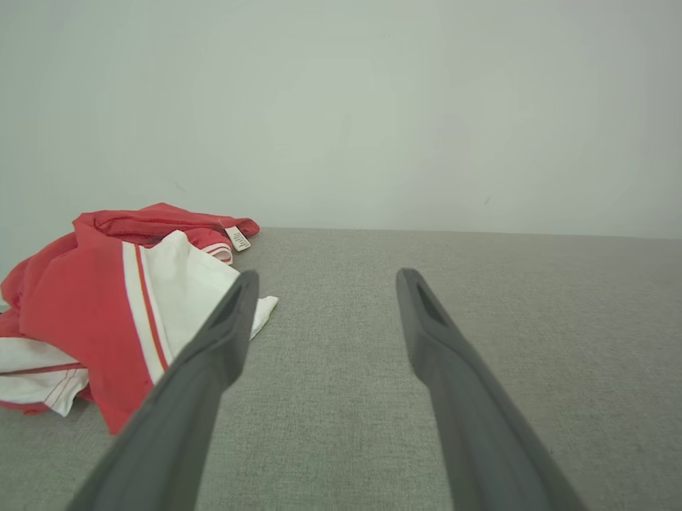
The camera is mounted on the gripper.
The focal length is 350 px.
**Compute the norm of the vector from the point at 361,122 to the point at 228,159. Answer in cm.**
24.1 cm

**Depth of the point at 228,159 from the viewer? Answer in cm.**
60.9 cm

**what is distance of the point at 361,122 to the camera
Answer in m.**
0.589 m

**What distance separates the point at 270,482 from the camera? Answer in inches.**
7.5 in

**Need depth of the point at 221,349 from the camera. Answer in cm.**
7.7 cm

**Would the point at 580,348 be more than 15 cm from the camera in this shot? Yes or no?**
Yes

